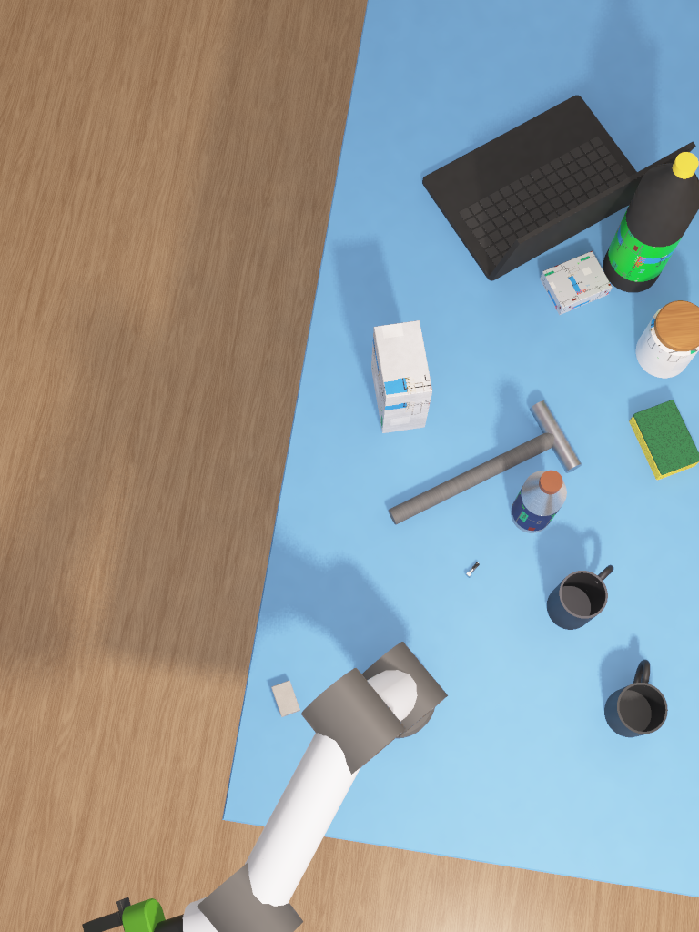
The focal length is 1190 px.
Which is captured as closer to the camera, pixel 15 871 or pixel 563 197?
pixel 563 197

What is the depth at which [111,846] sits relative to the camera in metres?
2.197

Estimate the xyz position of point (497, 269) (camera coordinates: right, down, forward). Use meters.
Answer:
(0.221, -0.294, 1.779)

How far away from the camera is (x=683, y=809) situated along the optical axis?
1623 millimetres

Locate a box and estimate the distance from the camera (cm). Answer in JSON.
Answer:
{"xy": [400, 376], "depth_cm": 162.4}

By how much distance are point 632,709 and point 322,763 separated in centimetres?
54.0

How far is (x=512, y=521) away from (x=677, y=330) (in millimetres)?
358

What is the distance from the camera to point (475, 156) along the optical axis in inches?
74.26

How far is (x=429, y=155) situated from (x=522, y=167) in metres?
0.150

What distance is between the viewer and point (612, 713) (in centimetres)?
161.2

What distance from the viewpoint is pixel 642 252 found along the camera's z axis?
5.612 feet

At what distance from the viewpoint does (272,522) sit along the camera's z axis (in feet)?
7.770

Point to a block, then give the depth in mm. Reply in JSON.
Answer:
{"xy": [286, 698], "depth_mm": 1644}

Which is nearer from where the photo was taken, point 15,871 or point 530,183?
point 530,183

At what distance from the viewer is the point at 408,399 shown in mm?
1635

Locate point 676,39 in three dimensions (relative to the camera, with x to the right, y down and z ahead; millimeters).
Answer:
(540, -704, 1962)

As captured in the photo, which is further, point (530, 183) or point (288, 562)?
point (530, 183)

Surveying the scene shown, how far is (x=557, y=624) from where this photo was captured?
1.687 meters

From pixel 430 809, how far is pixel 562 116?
1092 mm
